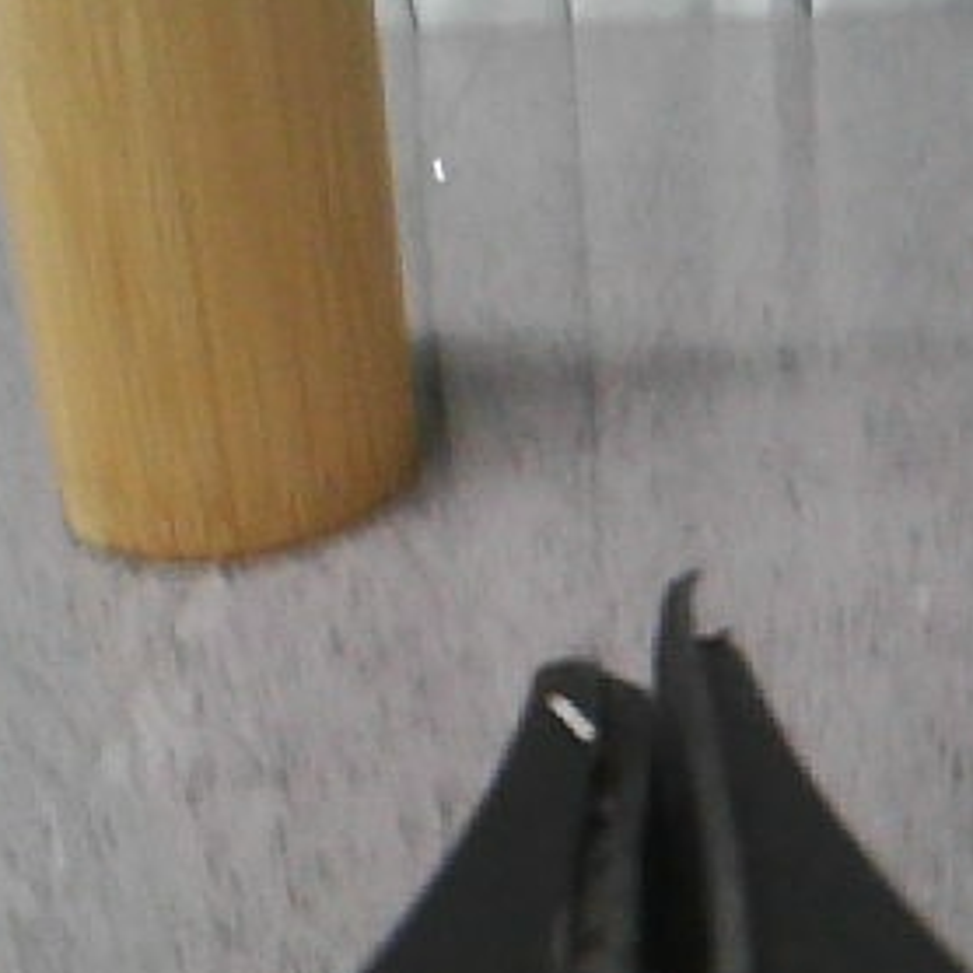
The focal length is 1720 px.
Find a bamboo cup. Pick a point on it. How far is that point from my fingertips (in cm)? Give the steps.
Where the fingertips would meet: pixel (656, 786), depth: about 11.7 cm
Bamboo cup: pixel (169, 19), depth: about 31.9 cm
Forward = object depth - fingertip depth = 31.9 - 11.7 = 20.2 cm
Right of the fingertips: about -8.5 cm
Down from the fingertips: about -8.6 cm
Straight-line distance = sqrt(forward^2 + right^2 + down^2) = sqrt(20.2^2 + (-8.5)^2 + (-8.6)^2) = 23.5 cm
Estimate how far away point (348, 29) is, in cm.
34.7
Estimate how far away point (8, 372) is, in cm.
46.2
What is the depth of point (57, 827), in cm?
29.0
